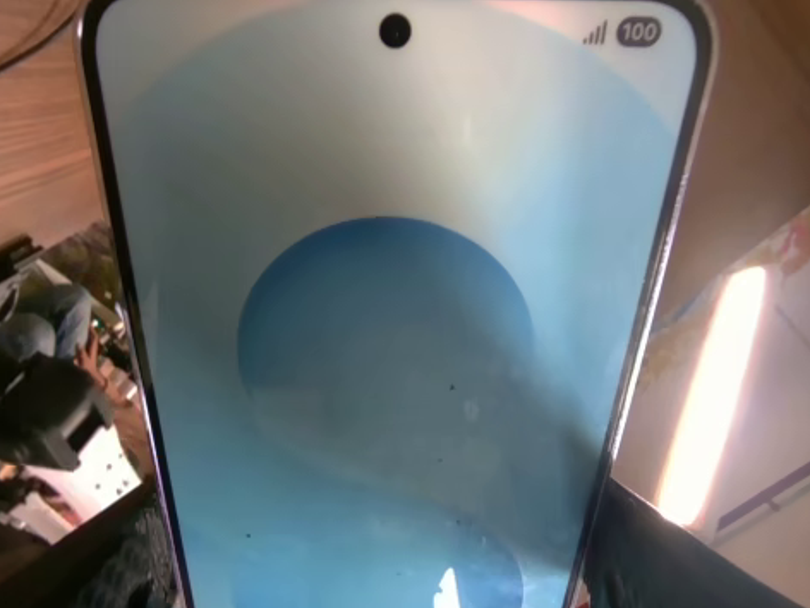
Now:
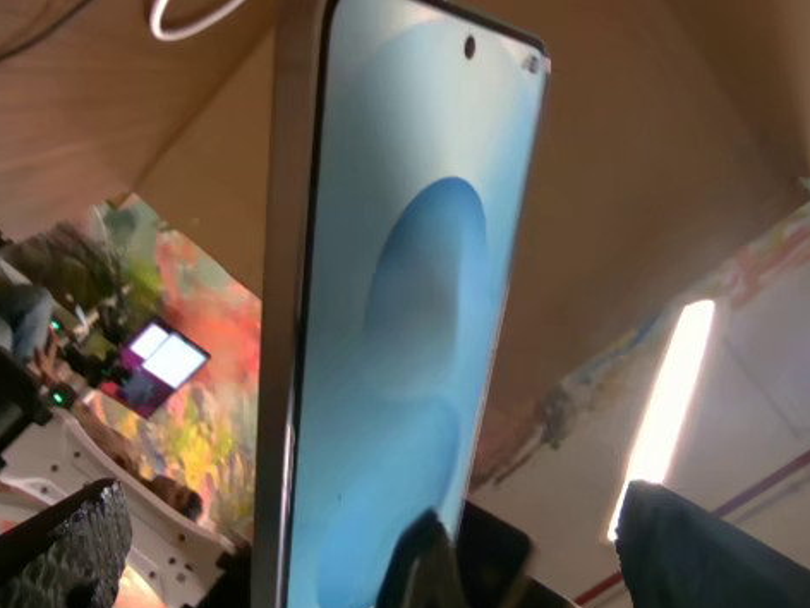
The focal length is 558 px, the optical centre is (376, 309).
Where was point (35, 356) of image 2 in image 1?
[77, 354]
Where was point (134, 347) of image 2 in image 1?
hidden
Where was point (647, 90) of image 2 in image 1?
hidden
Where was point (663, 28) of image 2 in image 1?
out of view
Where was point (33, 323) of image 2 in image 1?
[74, 322]
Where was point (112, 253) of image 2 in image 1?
hidden
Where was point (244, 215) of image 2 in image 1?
hidden
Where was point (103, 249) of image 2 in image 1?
hidden
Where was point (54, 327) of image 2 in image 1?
[94, 324]
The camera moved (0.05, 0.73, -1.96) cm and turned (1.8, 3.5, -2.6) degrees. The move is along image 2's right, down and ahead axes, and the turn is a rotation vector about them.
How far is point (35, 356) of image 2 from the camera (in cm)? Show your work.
Match in image 1: (77, 354)
Lens distortion: small
With the camera's turn undone = (77, 354) rotated by (-1.8, -3.5, 2.6) degrees = (28, 359)
Disparity in x = 28 - 35 = -7 px, too small to triangulate
Depth: about 160.0 cm
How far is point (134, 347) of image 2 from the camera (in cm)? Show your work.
Match in image 1: hidden, so can't triangulate
Depth: about 242.5 cm
